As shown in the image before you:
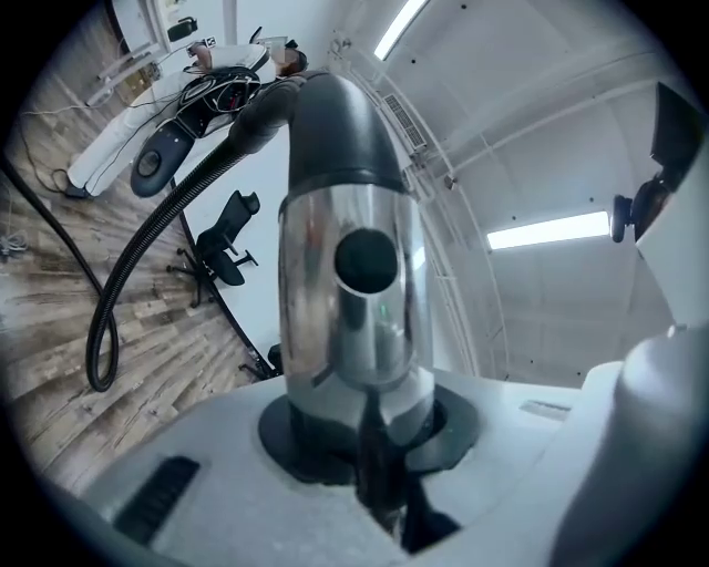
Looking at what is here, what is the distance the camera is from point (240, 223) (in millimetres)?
1608

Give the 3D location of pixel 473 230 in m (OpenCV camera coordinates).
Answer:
(1.824, -0.796, 2.346)

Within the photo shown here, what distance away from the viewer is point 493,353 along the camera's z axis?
3.04 metres

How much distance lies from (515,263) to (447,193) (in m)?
1.62

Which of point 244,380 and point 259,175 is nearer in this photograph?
point 244,380

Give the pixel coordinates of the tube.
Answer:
[348, 289]

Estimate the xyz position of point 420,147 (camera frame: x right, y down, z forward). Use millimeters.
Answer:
(764, -1691, 1737)

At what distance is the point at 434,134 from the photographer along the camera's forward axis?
72.13 inches

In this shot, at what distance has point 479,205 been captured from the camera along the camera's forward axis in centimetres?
208.1

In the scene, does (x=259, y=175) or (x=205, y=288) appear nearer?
(x=205, y=288)

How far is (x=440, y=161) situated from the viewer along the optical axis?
1943 mm

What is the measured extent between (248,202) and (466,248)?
313.8 centimetres

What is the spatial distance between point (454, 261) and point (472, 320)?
1.32m

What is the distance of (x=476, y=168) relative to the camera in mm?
1777

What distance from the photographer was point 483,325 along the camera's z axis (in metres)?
2.99

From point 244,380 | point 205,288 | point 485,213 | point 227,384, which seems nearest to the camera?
point 227,384

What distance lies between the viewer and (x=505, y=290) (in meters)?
2.54

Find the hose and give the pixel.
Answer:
(137,246)

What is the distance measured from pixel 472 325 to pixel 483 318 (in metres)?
0.28
